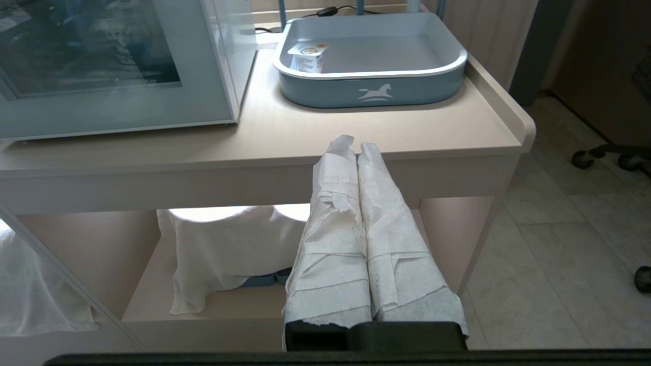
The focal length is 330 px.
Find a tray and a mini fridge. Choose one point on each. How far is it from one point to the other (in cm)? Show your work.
Tray: pixel (394, 55), depth ≈ 72.0 cm
Mini fridge: pixel (118, 65), depth ≈ 44.8 cm
Difference in the image plane ≈ 45.1 cm
Depth difference = 72.0 - 44.8 = 27.2 cm
Distance = sqrt(difference in the image plane^2 + depth difference^2) = sqrt(45.1^2 + 27.2^2) = 52.7 cm
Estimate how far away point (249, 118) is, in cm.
54.3
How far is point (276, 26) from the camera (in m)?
0.91
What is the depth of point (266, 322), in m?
0.82
